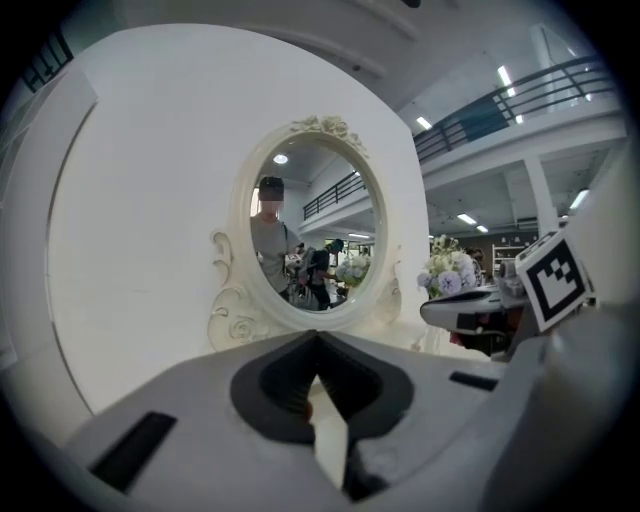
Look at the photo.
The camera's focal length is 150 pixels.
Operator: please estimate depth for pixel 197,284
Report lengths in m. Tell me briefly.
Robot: The camera is separated from pixel 197,284 by 0.278 metres.
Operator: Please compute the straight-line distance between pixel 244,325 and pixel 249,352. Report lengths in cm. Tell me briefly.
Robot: In the real scene, pixel 244,325 and pixel 249,352 are separated by 29.5 centimetres, point to point.
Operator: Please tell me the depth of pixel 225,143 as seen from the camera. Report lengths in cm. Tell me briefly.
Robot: In camera coordinates, pixel 225,143 has a depth of 29.7 centimetres.
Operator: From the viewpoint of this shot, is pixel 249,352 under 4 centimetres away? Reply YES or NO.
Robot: NO
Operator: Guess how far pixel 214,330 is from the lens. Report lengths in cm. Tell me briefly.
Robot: Pixel 214,330 sits 28.5 centimetres from the camera.
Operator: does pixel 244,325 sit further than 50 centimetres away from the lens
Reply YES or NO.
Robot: NO
